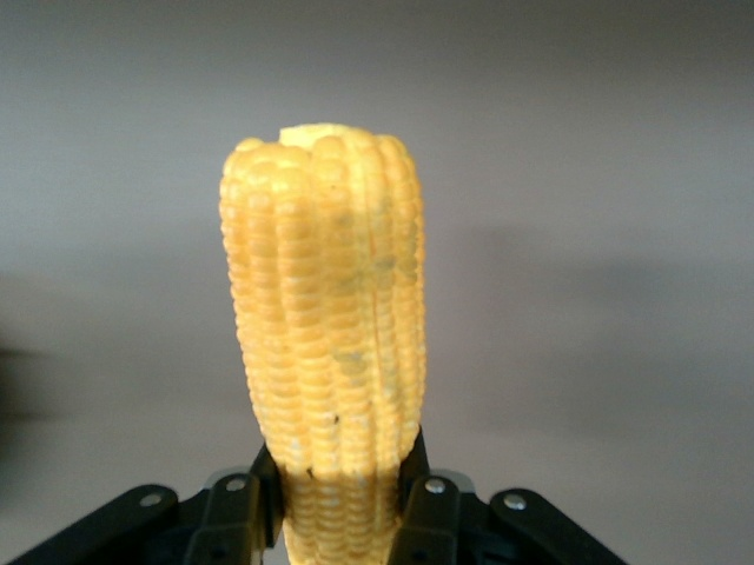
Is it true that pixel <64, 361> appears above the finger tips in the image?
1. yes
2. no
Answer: 1
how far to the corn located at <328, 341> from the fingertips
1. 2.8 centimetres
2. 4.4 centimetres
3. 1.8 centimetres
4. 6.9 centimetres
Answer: 4
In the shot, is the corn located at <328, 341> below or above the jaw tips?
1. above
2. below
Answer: 1
